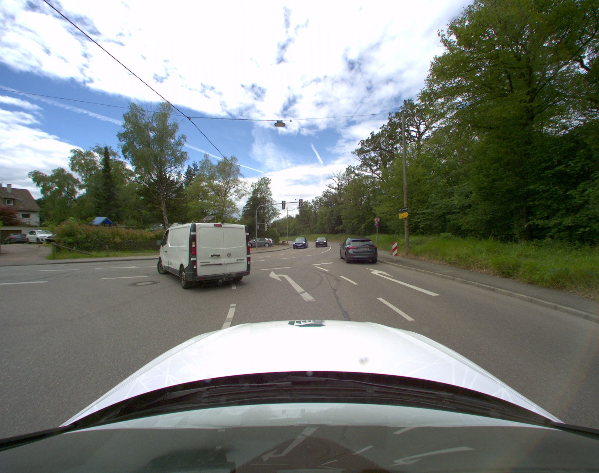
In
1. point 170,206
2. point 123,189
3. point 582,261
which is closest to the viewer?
point 582,261

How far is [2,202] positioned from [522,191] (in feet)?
247

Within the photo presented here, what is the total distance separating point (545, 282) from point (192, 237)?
30.9 feet

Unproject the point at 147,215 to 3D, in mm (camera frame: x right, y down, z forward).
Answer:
(-18880, -2318, 27134)

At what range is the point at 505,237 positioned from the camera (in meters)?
13.2

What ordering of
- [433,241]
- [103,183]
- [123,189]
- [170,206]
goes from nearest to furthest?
[433,241]
[170,206]
[103,183]
[123,189]

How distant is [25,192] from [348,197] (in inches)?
2710

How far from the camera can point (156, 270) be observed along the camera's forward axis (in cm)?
1025

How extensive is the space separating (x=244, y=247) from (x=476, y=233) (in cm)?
1495

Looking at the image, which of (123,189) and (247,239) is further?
(123,189)

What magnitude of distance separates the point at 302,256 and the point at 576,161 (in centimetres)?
1460

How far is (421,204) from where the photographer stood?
2003 cm

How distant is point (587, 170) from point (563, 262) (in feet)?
20.1

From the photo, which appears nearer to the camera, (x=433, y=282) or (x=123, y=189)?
(x=433, y=282)

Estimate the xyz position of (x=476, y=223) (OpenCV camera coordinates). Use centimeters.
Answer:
(1072, -73, 1390)

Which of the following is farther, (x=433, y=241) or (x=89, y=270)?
(x=433, y=241)

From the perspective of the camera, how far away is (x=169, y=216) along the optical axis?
28880 mm

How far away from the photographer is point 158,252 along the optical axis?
69.5 feet

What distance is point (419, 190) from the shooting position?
19840 mm

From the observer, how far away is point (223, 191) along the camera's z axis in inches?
1584

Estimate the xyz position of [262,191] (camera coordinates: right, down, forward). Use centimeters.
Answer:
(-885, -920, 4813)

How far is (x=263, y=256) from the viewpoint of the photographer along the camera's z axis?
59.1 feet

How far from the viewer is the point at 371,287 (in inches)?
255
